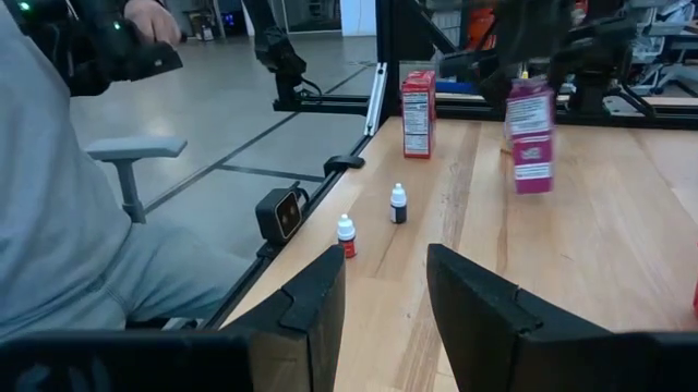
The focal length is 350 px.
Query: L/R offset to the red carton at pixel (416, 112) from the tips? Tell me briefly.
Result: It comes to 8.6 cm right.
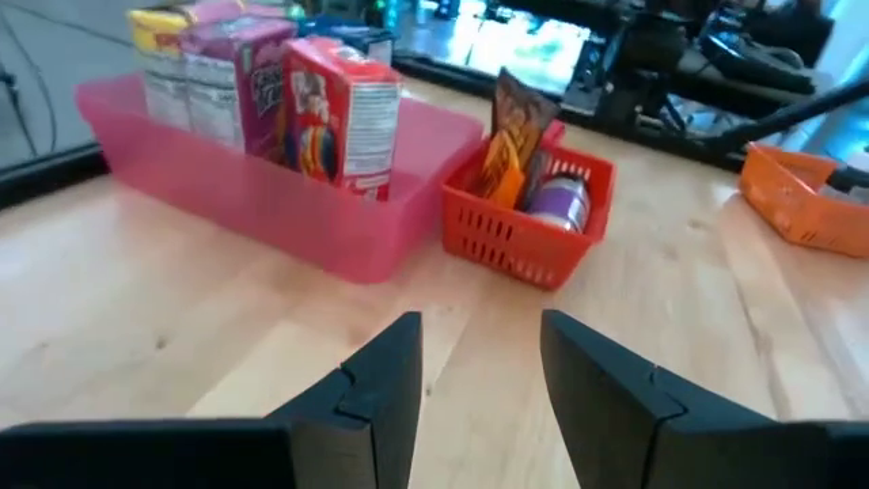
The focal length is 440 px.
Query: L/R offset to the brown packet at pixel (513, 129) from the tips? Tell me briefly.
Result: It comes to 3.8 cm right.
